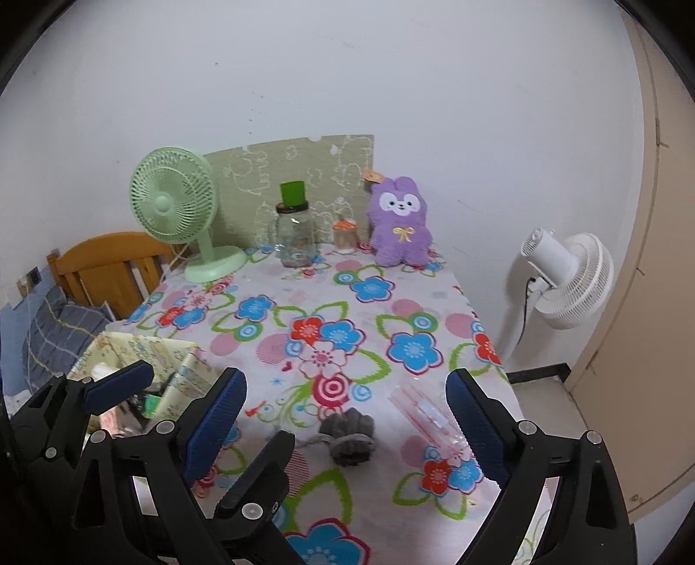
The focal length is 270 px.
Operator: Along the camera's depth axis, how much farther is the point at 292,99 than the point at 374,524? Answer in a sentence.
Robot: My estimate is 32.1 cm.
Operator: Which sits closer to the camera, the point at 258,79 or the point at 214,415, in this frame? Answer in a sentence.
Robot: That's the point at 214,415.
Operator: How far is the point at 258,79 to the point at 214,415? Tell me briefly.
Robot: Around 70.4 cm.
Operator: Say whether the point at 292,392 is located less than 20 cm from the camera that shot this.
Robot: No
